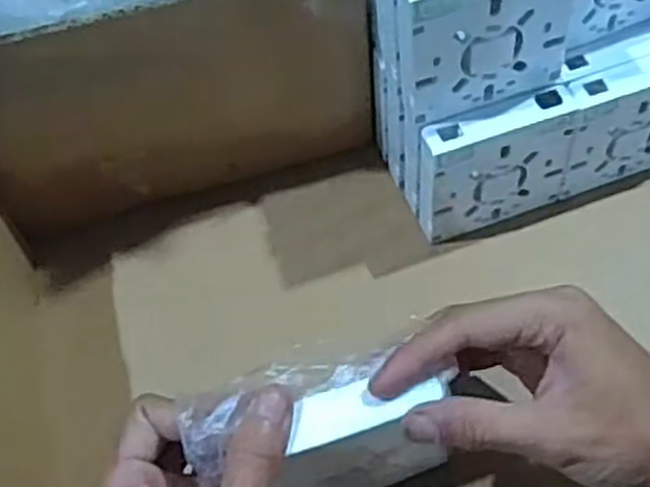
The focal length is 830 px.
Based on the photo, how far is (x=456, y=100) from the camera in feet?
1.378

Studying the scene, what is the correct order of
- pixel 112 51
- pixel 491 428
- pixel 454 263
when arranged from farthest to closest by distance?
1. pixel 454 263
2. pixel 112 51
3. pixel 491 428

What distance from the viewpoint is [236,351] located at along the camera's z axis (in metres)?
0.469

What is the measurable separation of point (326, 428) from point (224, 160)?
21.6cm

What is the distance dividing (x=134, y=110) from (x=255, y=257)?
110mm

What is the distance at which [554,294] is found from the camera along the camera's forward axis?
0.343 m

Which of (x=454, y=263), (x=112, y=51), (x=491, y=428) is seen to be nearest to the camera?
(x=491, y=428)

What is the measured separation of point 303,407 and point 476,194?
0.574ft

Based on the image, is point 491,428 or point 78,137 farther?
point 78,137

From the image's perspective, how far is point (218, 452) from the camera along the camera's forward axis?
13.44 inches

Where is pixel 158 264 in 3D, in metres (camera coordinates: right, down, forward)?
(-0.096, 0.011, 0.500)

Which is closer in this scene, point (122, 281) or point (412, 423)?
point (412, 423)

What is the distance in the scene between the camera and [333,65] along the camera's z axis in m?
0.461

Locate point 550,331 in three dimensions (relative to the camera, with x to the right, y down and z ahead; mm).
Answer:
(94, 36, 339)

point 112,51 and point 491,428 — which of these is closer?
point 491,428

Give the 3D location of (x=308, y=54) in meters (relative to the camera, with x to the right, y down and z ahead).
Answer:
(-0.008, -0.103, 0.449)

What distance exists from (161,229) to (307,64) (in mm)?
140

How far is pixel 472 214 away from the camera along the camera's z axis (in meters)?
0.475

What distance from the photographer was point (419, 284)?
18.55 inches

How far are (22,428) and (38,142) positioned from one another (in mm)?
156

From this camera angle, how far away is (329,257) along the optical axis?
49.4 centimetres

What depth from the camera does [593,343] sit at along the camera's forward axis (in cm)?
33.3

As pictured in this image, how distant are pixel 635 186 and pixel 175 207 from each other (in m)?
0.289
